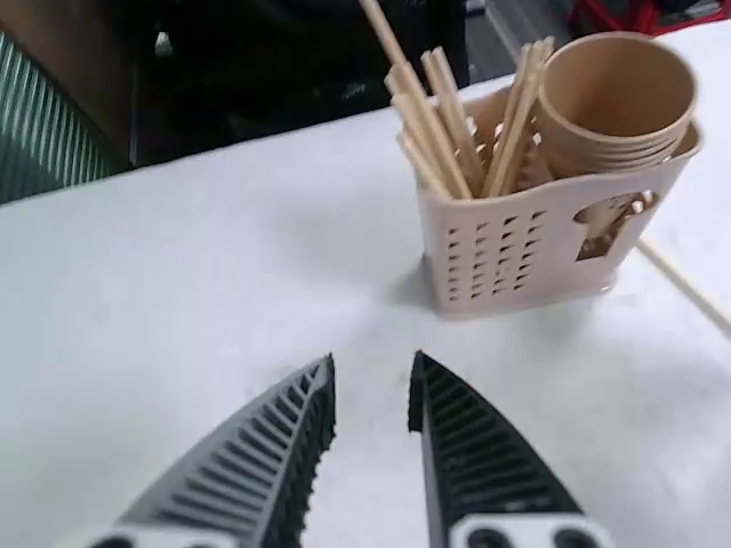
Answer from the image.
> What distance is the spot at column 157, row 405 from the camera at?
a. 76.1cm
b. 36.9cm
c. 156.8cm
b
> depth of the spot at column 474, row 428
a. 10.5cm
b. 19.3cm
a
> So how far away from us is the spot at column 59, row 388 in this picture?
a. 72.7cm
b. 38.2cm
b
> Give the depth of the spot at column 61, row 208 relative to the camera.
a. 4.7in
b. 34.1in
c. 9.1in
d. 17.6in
d
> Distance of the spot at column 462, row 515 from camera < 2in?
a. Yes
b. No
b
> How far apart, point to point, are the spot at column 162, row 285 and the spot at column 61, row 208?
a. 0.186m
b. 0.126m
b
